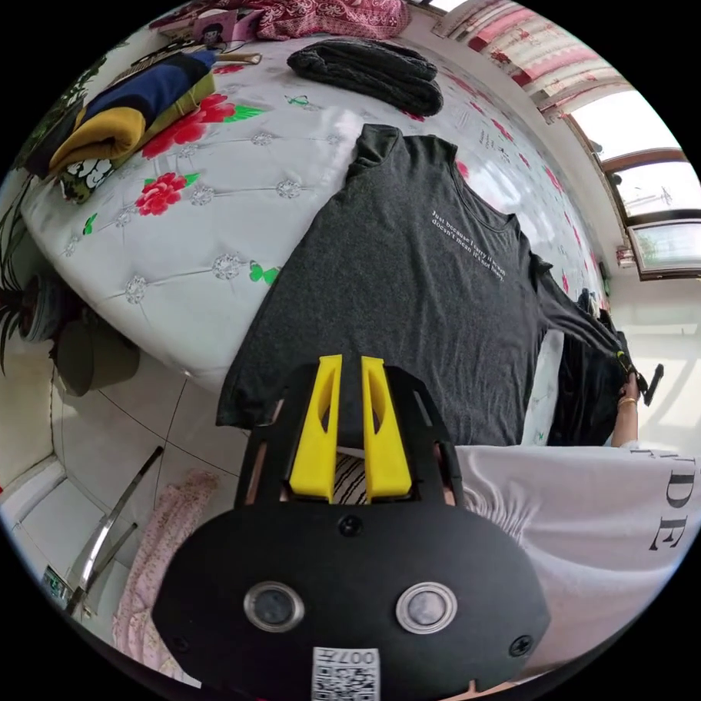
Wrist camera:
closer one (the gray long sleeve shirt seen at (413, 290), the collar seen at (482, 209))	gray long sleeve shirt
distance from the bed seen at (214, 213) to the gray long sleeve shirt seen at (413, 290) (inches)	12.0
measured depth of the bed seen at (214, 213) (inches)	8.8
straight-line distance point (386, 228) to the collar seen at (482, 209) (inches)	12.3
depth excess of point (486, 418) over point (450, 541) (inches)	12.8
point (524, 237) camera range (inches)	17.1
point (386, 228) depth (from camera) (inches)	11.6
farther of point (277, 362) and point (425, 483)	point (277, 362)
